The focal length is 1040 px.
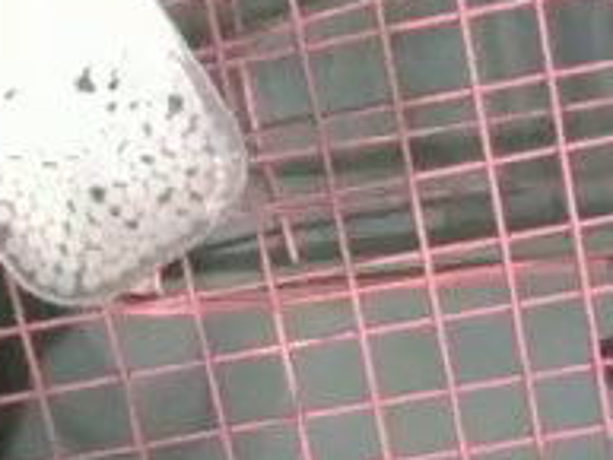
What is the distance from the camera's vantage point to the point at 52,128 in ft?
0.756

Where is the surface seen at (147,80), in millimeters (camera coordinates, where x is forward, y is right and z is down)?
(235, -37, -33)

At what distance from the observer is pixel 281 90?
906 millimetres

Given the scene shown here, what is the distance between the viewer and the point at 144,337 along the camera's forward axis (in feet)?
2.955

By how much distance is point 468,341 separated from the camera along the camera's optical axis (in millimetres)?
919

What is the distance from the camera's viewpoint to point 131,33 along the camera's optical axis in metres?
0.236

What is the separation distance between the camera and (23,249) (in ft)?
0.752

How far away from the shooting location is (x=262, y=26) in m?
0.881

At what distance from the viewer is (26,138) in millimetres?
229

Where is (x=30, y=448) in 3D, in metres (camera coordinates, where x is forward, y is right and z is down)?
(0.893, -0.247, 0.194)

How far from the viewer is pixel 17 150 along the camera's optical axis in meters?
0.228
